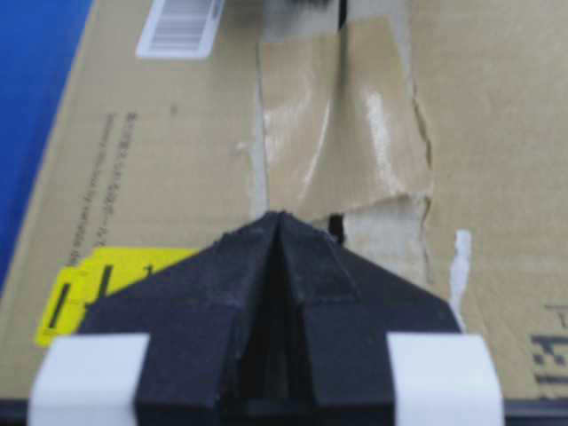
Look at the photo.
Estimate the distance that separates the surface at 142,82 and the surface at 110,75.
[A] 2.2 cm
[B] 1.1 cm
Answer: B
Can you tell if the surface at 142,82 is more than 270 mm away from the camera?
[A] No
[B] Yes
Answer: A
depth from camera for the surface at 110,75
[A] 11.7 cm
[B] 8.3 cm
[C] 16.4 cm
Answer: C
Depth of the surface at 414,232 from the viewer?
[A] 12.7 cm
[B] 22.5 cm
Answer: A
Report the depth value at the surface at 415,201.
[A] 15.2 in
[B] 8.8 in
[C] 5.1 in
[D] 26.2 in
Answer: C
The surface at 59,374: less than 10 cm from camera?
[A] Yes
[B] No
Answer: A
